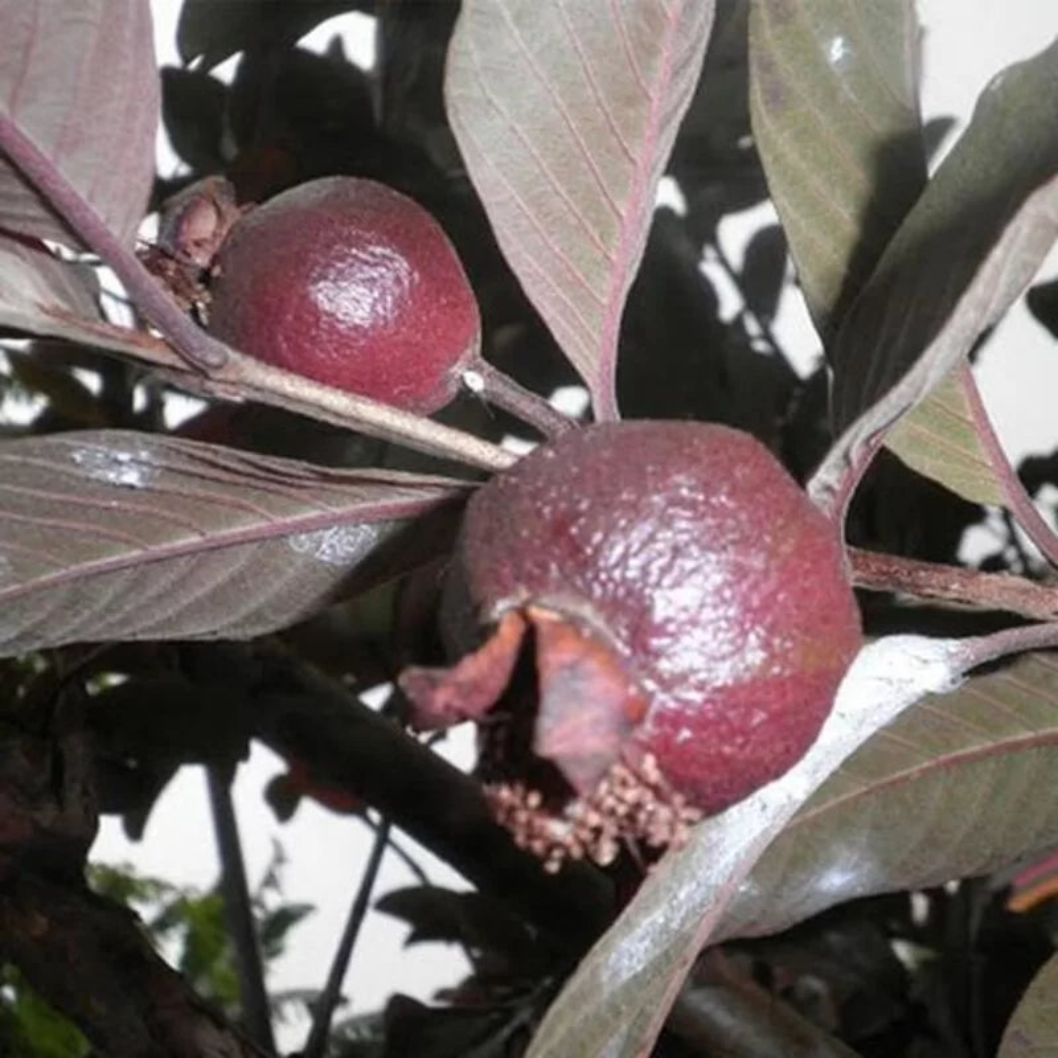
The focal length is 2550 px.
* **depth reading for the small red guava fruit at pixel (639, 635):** 10 inches.
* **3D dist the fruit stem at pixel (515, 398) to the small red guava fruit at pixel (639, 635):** 3 inches.
